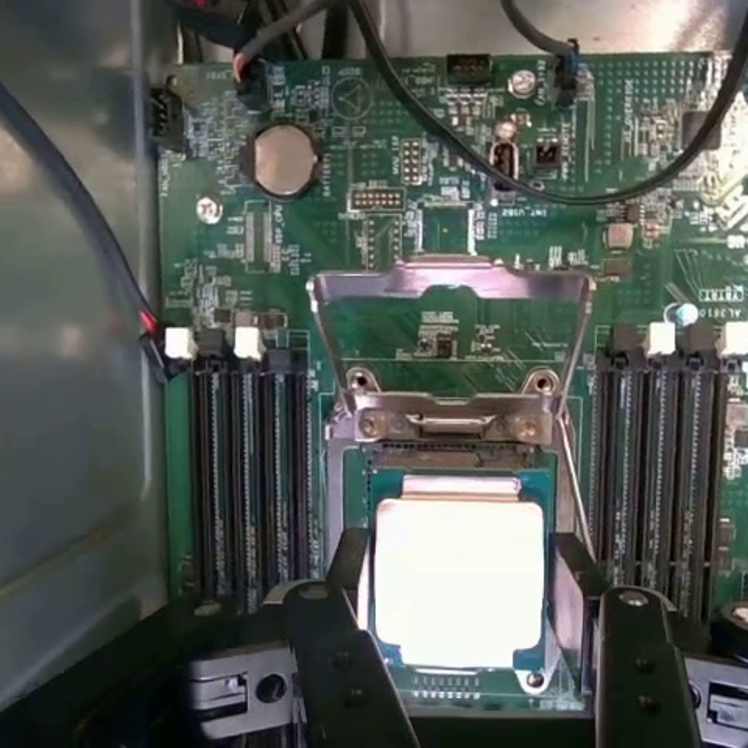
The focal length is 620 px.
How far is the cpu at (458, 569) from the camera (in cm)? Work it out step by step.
Actual size ~ 3.9 cm
Edges: (456, 668), (461, 501)
Apparent size = sqrt((461 - 456)**2 + (668 - 501)**2) = 167 px
Depth = focal length * actual size / apparent size = 620 * 3.9 / 167 = 14.5 cm
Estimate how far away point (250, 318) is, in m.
0.191
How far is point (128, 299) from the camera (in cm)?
18.1
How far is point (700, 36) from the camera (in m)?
0.188
